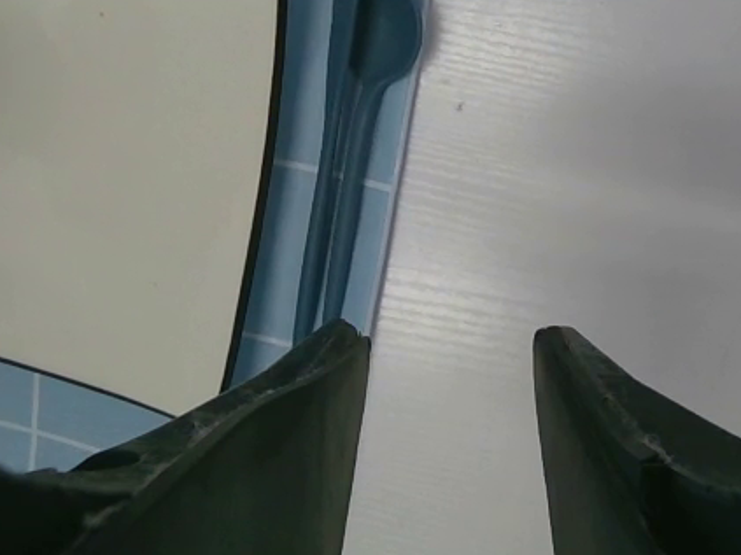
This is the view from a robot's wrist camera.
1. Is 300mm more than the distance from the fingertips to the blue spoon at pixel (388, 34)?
yep
